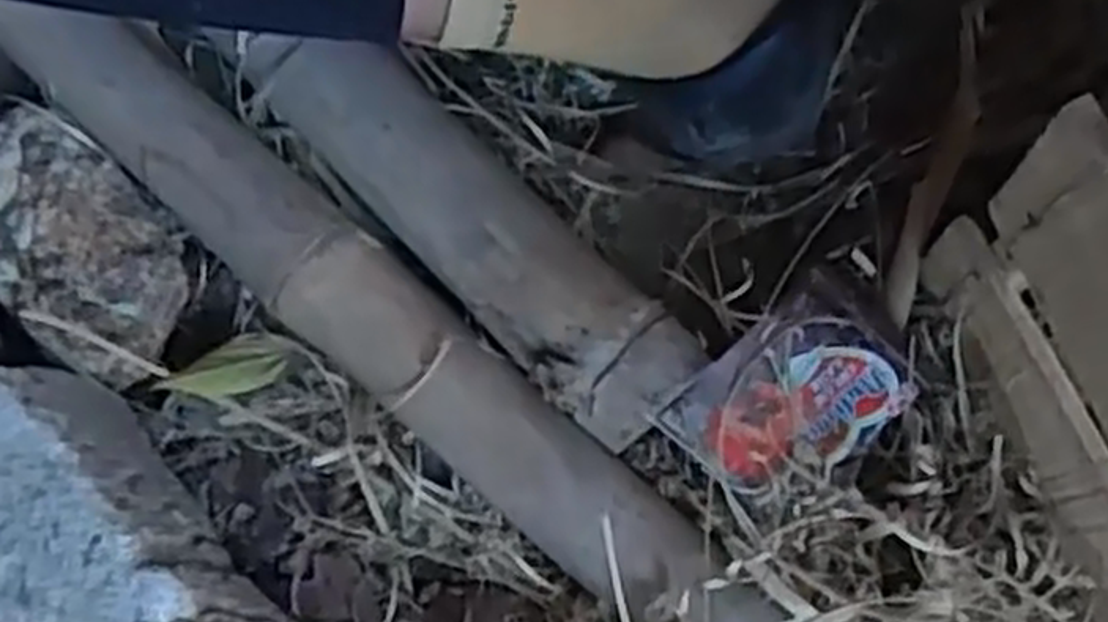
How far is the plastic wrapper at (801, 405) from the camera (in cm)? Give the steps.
Edges: (713, 475), (860, 327)
True size ~ 8.1 cm
Size in pixels = sqrt((860 - 713)**2 + (475 - 327)**2) = 209 px
Focal length ~ 1220 px
Distance = focal length * true size / size in pixels = 1220 * 8.1 / 209 = 47.3 cm
